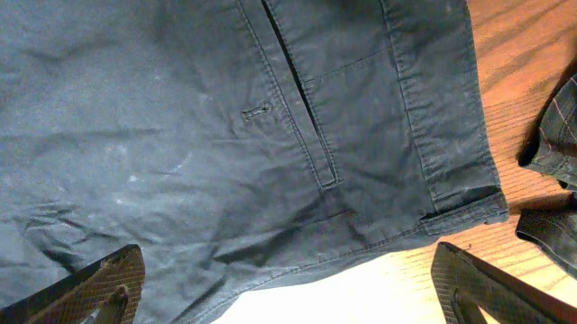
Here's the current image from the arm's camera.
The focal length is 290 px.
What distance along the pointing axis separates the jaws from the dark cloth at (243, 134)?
13.2 cm

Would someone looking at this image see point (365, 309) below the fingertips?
yes

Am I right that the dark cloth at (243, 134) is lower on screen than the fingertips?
no

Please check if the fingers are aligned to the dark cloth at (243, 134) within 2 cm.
no

